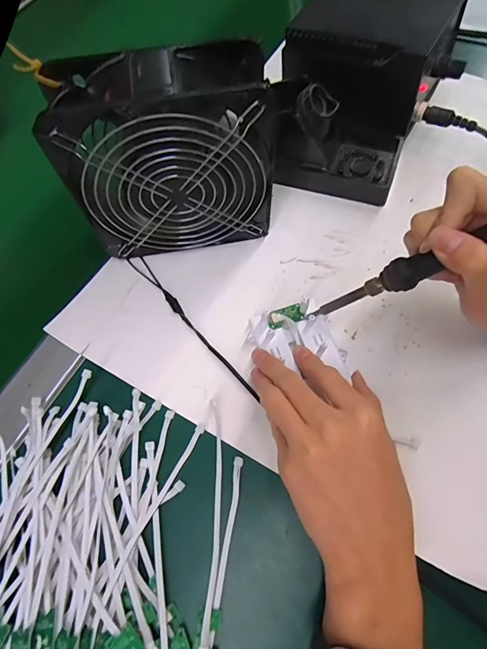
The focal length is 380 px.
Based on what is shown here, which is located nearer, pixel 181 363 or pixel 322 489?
pixel 322 489

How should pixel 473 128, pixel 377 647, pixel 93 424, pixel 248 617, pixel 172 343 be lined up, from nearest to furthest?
pixel 377 647 < pixel 248 617 < pixel 93 424 < pixel 172 343 < pixel 473 128

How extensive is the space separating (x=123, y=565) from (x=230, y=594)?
0.241 feet

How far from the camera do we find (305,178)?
1.204 feet

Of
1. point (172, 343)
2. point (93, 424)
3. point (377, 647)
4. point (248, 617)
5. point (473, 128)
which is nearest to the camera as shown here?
point (377, 647)

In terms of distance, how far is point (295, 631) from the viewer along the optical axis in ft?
0.781

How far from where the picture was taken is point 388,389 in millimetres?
294

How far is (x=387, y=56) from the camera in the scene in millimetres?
331

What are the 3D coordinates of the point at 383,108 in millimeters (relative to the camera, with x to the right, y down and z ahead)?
(136, -209, 365)

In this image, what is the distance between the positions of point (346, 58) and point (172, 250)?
0.241 metres

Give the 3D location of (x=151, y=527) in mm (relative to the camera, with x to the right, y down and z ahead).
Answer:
(-64, 141, 261)

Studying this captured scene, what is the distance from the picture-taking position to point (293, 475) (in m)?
0.227

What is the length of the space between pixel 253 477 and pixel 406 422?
0.399 feet

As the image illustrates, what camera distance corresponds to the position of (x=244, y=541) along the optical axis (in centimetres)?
26.2

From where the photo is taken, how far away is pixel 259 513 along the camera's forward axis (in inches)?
10.53

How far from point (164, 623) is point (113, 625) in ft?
0.103

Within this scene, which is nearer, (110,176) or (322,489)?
(322,489)

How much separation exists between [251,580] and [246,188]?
11.05 inches

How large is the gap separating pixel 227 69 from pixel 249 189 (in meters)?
0.079

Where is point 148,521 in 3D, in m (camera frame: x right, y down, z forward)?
(-0.067, 0.138, 0.262)

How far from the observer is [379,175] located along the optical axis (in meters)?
0.372

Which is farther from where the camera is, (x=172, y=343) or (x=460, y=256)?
(x=172, y=343)

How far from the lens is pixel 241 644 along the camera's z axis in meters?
0.240
